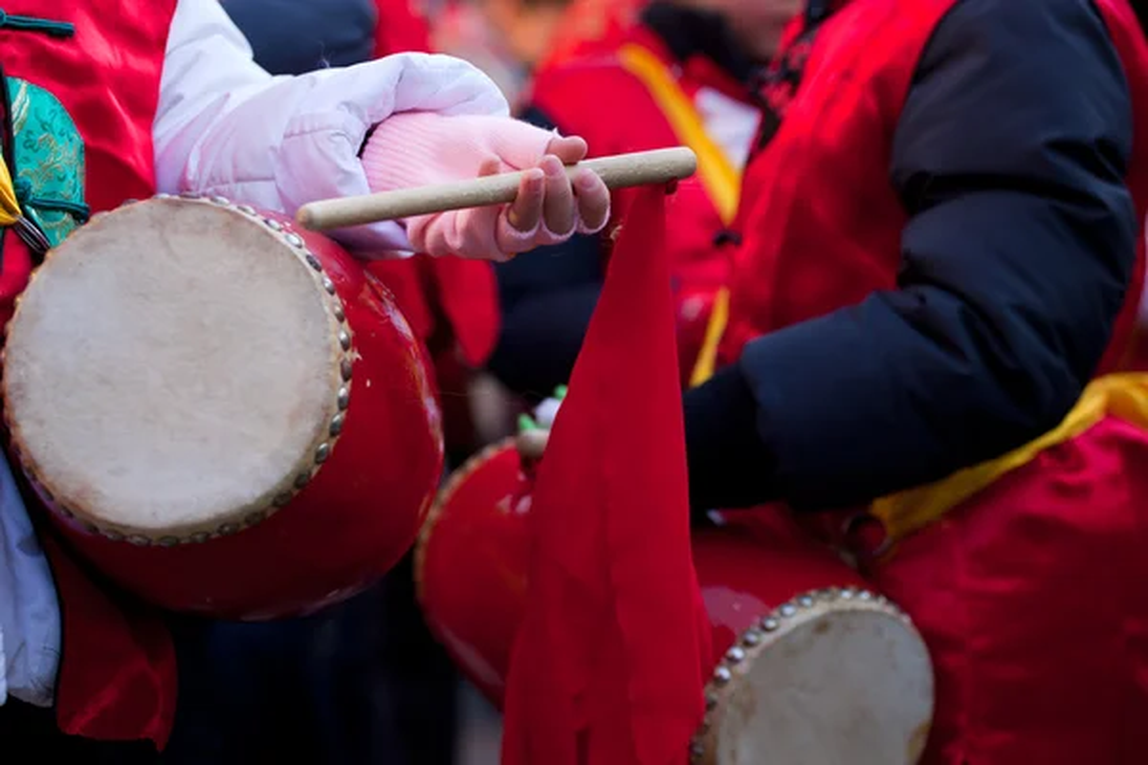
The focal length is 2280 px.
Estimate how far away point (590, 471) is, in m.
1.486
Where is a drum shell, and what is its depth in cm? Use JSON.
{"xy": [500, 565], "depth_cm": 171.6}
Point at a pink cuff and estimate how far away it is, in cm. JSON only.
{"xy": [446, 148], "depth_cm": 146.5}
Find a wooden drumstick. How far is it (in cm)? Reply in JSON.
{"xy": [490, 190], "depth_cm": 135.3}
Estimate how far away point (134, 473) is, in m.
1.358
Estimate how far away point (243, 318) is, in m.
1.362
